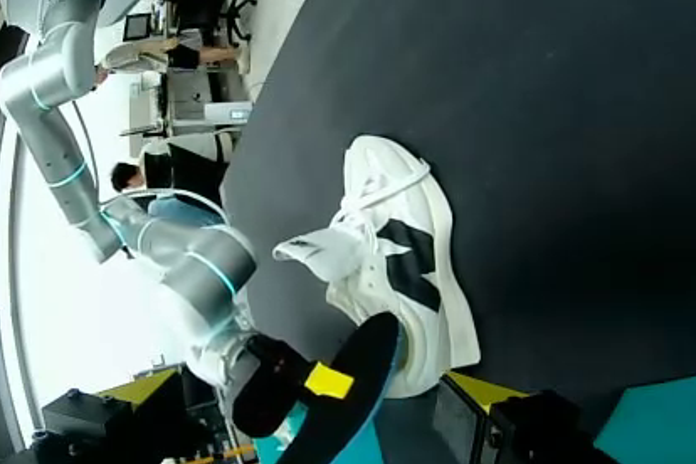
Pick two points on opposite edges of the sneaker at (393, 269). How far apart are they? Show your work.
True span ≈ 14.3 cm
Edge pixels: (343, 310), (451, 222)
Span in the image = √((451 - 343)² + (310 - 222)²) = 139 px
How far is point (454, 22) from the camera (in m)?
0.289
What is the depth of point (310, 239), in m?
0.326
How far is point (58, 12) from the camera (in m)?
0.436
